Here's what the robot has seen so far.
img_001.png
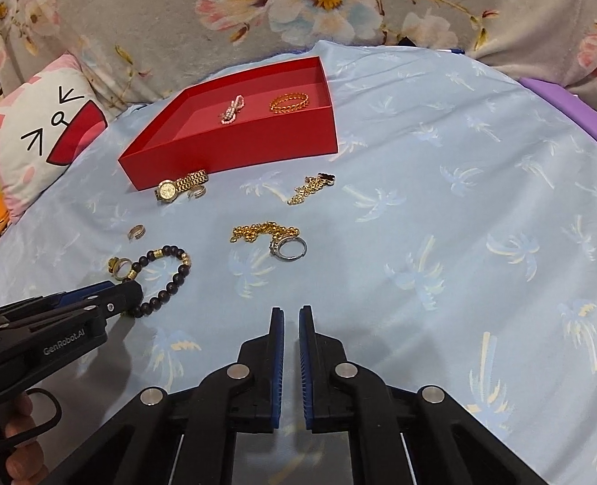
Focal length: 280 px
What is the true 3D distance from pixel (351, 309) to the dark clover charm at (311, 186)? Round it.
0.12 m.
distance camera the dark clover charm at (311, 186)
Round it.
0.23 m.
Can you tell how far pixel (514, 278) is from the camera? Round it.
0.14 m.
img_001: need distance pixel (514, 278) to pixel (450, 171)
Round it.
0.12 m.
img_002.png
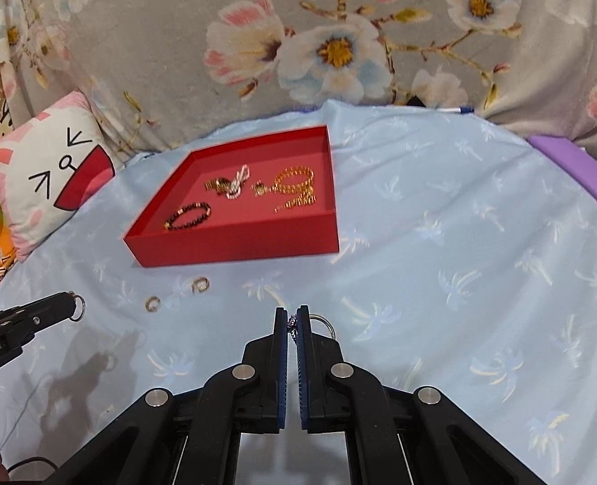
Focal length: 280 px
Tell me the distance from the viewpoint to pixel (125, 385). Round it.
0.19 m.
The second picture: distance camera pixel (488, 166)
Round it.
0.35 m.
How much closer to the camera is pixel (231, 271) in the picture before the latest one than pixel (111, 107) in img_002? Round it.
0.35 m.
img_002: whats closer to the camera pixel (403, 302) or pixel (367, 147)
Pixel (403, 302).
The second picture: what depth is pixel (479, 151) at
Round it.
0.37 m.
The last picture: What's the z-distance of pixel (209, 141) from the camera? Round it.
0.56 m.
